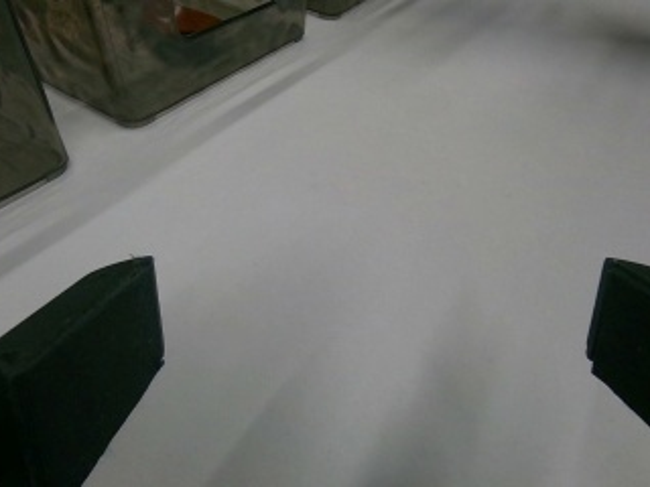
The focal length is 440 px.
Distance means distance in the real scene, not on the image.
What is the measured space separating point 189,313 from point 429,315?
85mm

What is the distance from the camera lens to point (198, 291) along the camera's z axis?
15.9cm

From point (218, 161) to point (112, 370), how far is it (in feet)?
0.50

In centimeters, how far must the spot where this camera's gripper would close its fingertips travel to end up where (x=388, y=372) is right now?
4.8

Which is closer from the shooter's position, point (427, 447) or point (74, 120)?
point (427, 447)

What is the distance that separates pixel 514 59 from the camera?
0.31 metres

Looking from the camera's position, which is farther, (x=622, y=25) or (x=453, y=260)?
(x=622, y=25)

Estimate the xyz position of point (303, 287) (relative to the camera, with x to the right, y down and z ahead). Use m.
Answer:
(-0.008, 0.016, 0.164)

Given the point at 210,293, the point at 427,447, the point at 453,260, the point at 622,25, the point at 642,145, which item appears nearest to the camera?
the point at 427,447

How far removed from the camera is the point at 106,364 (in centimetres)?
6.7

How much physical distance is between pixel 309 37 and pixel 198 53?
0.11m

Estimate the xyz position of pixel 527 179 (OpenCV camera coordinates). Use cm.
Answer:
(10.3, -3.2, 22.1)

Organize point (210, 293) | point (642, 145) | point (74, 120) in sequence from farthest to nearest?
point (642, 145), point (74, 120), point (210, 293)

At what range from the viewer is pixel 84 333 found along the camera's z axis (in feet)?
0.20

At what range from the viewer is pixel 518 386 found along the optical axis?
146 millimetres

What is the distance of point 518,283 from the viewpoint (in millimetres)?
176

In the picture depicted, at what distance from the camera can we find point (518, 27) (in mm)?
354

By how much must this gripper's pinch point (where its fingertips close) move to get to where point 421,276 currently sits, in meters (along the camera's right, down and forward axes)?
(0.026, 0.006, 0.060)

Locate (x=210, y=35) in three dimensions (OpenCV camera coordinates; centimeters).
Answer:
(-5.8, -10.6, 22.4)

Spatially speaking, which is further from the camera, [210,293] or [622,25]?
[622,25]

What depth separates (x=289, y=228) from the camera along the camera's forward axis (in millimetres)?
183

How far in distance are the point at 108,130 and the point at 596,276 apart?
0.23 metres

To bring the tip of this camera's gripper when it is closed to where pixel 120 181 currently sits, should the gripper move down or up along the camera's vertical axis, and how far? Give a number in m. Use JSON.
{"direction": "up", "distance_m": 0.034}

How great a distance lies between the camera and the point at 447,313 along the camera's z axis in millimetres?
163

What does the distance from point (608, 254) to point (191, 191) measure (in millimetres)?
185

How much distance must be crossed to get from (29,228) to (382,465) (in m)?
0.15

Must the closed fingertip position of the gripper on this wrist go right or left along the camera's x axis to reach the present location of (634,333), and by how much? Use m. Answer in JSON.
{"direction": "right", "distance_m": 0.043}
